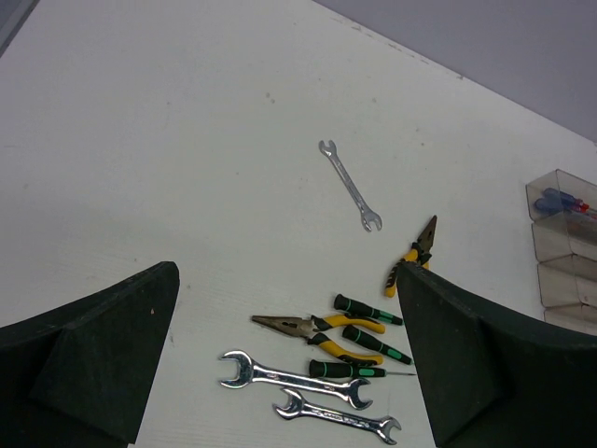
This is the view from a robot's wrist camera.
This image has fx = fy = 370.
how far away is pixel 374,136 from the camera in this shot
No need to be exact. 22 inches
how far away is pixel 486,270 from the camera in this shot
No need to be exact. 22 inches
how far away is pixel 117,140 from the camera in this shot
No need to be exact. 16 inches
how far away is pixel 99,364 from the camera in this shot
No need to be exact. 4 inches
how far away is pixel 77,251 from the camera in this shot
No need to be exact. 14 inches
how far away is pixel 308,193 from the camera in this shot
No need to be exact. 19 inches
